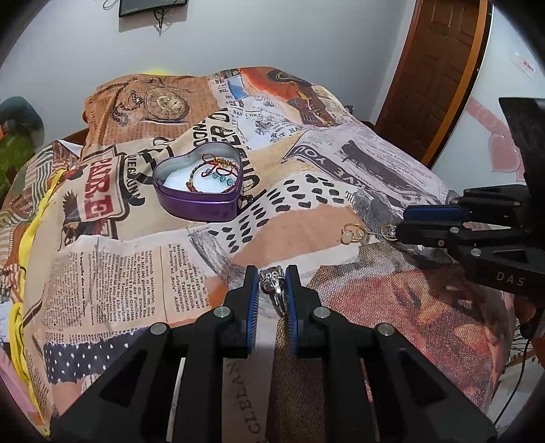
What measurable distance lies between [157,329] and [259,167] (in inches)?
8.72

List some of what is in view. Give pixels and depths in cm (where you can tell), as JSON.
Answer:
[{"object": "purple heart-shaped tin", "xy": [199, 201], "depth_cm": 18.5}, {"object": "newspaper-print spread", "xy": [136, 273], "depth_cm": 14.5}, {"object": "wooden door", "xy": [439, 68]}, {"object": "silver ring", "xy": [273, 283]}]

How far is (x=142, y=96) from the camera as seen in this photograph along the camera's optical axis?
14.91 inches

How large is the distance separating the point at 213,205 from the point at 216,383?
159 mm

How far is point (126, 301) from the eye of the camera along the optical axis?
0.410 feet

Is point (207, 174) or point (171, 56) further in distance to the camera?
point (171, 56)

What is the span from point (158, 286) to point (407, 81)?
2230 mm

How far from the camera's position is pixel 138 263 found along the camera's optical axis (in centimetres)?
15.2

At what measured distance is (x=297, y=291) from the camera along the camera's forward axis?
95 mm

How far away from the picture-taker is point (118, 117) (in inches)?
13.25

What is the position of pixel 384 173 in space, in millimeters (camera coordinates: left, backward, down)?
(-161, -269, -66)

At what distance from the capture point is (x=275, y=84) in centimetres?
58.3

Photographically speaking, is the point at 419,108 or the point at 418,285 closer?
the point at 418,285

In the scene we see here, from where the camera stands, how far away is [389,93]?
157.1cm

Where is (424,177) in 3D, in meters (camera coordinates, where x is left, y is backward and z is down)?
(-0.261, -0.287, -0.073)

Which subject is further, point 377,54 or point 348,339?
point 377,54

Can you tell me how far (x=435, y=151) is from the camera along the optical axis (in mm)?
889

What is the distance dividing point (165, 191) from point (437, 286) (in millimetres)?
244
